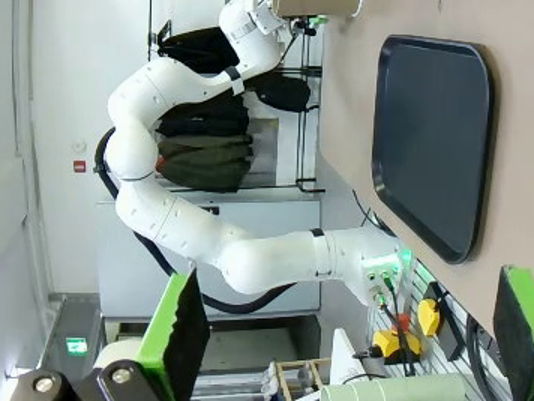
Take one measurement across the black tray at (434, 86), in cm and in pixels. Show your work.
Physical size ≈ 26.7 cm
Edge pixels: (426, 242), (438, 41)
Apparent size = √((438 - 426)² + (242 - 41)²) = 201 px
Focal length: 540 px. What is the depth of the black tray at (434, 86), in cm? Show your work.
Depth = focal length · physical size / apparent size = 540 · 26.7 / 201 = 71.7 cm
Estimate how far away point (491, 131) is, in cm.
57.3
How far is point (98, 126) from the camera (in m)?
4.252
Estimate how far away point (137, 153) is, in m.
1.064
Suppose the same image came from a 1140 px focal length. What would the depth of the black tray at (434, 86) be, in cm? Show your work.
Depth = focal length · physical size / apparent size = 1140 · 26.7 / 201 = 151.4 cm
